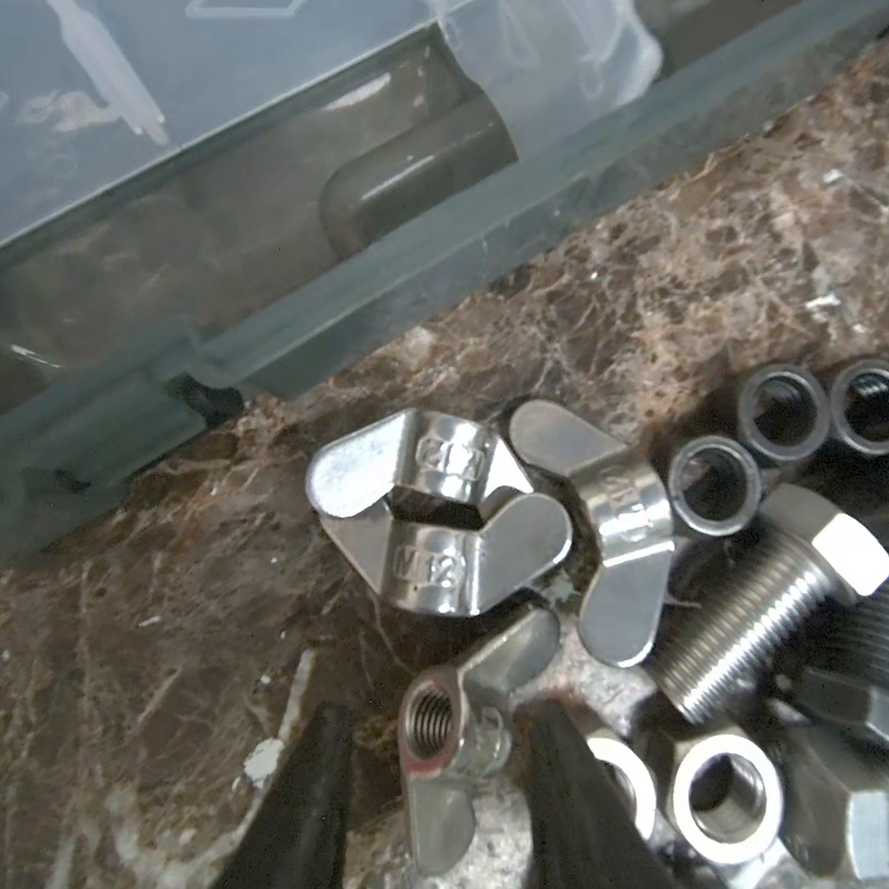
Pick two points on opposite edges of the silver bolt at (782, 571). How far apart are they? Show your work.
Actual size ~ 4.9 cm
Opposite edges: (651, 672), (853, 518)
Size in the image = sqrt((853 - 651)**2 + (672 - 518)**2) = 254 px
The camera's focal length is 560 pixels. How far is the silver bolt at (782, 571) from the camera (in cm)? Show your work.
Distance from the camera = focal length * actual size / size in the image = 560 * 4.9 / 254 = 10.8 cm
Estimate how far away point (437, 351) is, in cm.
13.4
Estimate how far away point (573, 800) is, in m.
0.071
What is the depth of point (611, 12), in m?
0.081
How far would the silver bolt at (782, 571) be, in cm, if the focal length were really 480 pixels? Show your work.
Distance from the camera = focal length * actual size / size in the image = 480 * 4.9 / 254 = 9.3 cm
